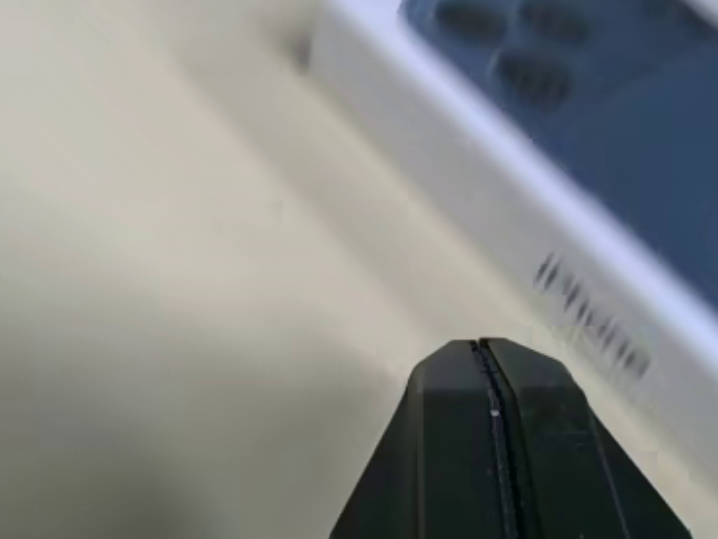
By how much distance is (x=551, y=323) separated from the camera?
0.148 m

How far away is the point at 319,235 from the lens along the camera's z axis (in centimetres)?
14.5

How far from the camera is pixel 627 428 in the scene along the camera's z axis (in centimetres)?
13.4

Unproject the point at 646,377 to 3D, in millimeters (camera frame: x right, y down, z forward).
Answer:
(53, 20, 137)

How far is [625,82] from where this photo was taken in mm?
160

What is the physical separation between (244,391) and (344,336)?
0.070 feet

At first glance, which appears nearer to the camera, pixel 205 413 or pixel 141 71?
pixel 205 413

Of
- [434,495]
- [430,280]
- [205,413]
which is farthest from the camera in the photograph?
[430,280]

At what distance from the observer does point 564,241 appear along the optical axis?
0.142 metres

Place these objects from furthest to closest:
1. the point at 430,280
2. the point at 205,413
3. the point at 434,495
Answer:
1. the point at 430,280
2. the point at 205,413
3. the point at 434,495

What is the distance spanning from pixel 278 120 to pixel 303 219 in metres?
0.027

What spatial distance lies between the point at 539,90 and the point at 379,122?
1.37 inches

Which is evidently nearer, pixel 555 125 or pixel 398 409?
pixel 398 409

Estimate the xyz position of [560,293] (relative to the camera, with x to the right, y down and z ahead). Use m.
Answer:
(0.039, 0.005, 0.147)

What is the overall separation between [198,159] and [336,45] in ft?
0.143

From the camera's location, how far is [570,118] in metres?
0.153

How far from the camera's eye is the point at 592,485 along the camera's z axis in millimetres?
64

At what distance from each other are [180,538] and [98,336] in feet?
0.110

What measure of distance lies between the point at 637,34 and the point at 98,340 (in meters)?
0.130

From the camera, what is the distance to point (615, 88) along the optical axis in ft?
0.520

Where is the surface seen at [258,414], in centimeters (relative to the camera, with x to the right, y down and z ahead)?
(-1.5, 2.2, 11.6)

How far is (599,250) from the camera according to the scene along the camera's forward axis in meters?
0.137
